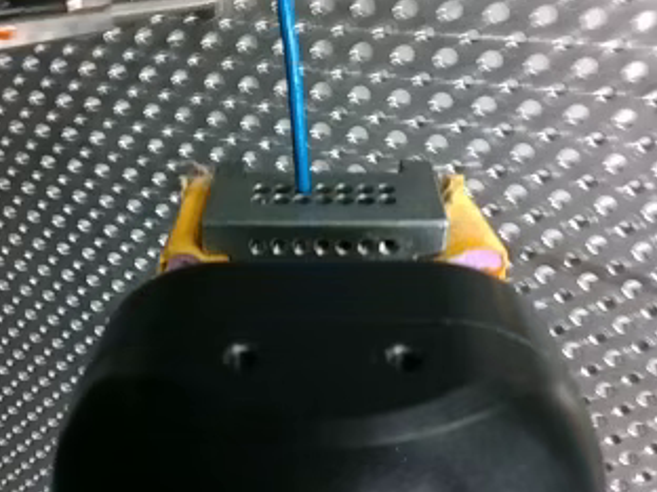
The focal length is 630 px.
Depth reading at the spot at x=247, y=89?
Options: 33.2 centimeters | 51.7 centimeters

33.2 centimeters

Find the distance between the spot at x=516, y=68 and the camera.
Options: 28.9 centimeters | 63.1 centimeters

28.9 centimeters

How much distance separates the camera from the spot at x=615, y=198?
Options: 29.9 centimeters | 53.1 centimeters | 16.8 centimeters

29.9 centimeters

